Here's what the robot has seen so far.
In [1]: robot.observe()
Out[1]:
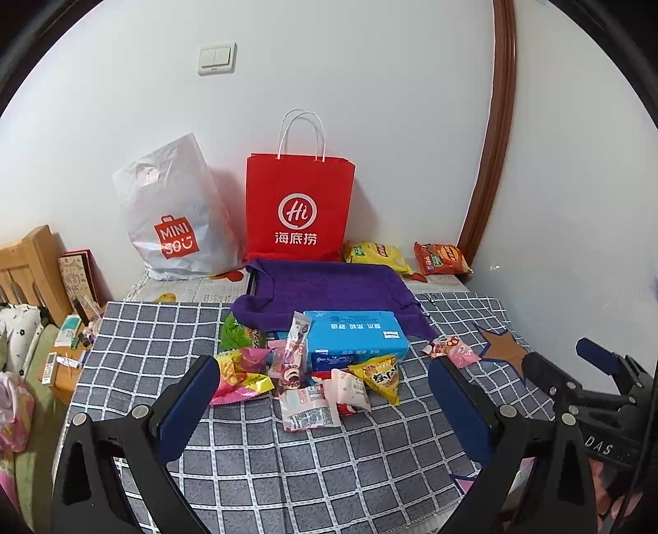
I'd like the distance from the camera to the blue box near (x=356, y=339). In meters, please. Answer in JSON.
{"result_m": 0.362}

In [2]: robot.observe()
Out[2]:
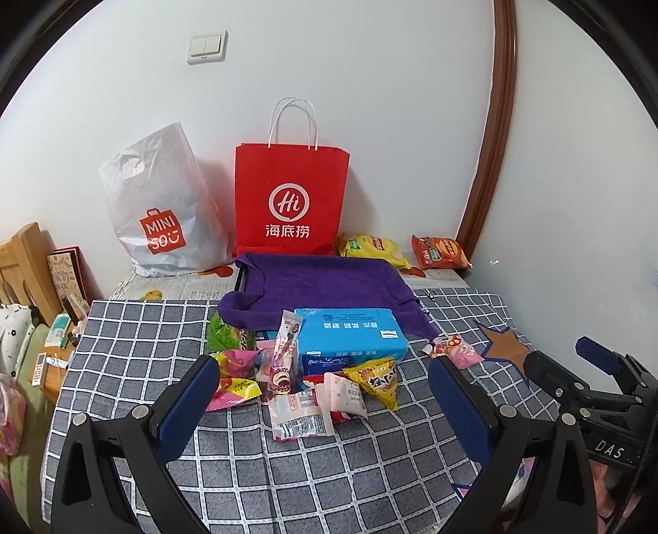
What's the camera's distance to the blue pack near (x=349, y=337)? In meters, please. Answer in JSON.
{"result_m": 0.337}

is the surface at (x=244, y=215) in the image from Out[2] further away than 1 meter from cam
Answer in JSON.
{"result": false}

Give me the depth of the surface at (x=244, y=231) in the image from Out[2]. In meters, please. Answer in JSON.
{"result_m": 0.524}

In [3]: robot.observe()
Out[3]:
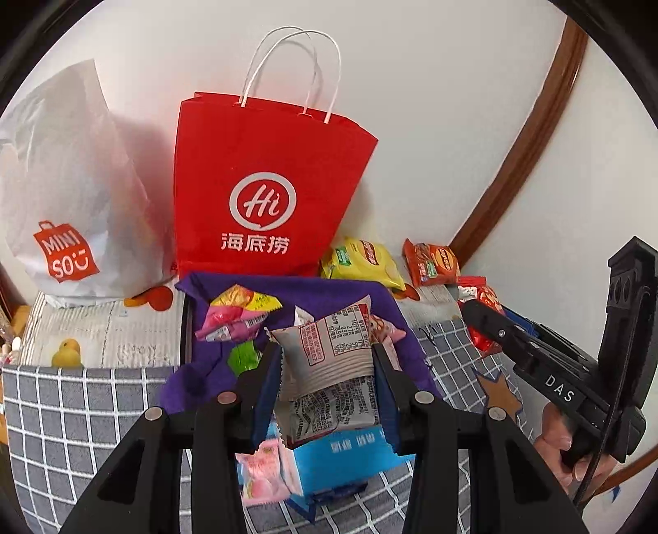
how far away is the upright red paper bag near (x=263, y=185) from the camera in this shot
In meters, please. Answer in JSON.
{"result_m": 0.278}

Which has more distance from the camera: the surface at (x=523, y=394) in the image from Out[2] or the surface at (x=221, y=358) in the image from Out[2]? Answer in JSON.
{"result": "surface at (x=523, y=394) in the image from Out[2]"}

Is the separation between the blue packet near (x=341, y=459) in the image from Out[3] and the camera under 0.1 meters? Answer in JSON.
{"result": false}

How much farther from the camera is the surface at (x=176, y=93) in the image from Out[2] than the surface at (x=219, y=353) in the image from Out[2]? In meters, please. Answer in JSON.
{"result_m": 0.101}

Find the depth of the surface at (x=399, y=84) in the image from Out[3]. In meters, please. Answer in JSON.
{"result_m": 0.298}

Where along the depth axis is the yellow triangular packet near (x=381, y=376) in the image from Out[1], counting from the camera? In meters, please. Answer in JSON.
{"result_m": 0.321}

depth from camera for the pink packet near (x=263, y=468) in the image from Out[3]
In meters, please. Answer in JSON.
{"result_m": 0.205}

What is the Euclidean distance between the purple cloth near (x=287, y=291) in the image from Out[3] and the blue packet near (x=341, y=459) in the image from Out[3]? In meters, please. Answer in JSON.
{"result_m": 0.260}

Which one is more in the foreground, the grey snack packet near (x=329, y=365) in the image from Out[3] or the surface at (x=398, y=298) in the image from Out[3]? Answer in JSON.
{"result": "grey snack packet near (x=329, y=365) in the image from Out[3]"}

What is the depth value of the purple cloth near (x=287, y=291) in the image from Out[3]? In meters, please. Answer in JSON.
{"result_m": 0.395}

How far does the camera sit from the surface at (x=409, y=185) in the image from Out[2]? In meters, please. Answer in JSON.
{"result_m": 0.638}

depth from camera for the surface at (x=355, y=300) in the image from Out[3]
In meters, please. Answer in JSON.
{"result_m": 0.440}

